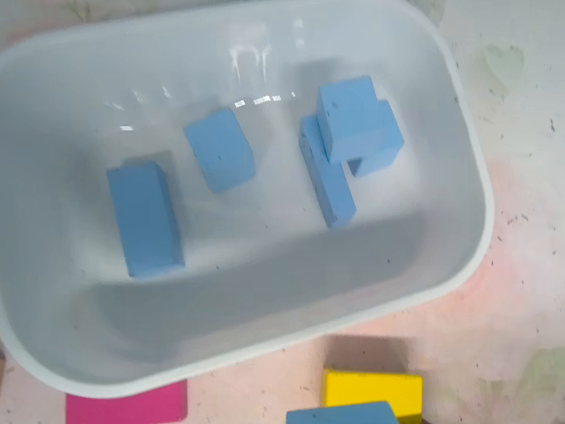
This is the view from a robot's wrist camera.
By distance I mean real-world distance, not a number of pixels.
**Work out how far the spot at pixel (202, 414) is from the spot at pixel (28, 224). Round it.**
13cm.

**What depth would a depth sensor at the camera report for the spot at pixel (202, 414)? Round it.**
23cm.

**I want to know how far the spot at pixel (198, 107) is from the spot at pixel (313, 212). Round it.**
9cm.

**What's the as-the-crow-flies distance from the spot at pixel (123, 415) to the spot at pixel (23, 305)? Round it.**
7cm.

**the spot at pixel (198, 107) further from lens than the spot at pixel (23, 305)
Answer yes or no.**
Yes.

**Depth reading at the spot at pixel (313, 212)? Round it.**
26cm.

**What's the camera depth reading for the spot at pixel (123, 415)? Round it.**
22cm.

